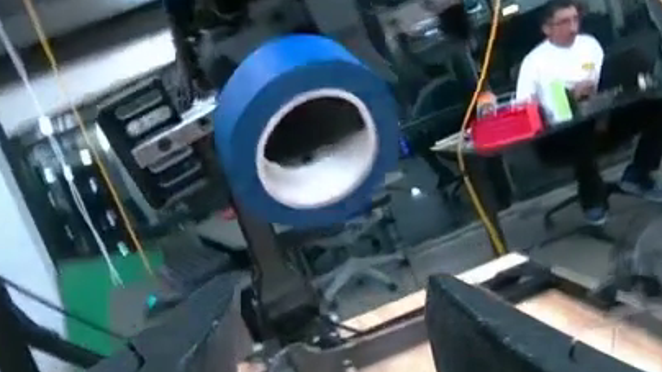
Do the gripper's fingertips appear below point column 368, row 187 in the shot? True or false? true
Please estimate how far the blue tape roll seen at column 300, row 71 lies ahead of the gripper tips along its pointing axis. 6.9 centimetres
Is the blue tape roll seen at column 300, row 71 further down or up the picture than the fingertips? up
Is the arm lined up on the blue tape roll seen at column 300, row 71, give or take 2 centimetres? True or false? false
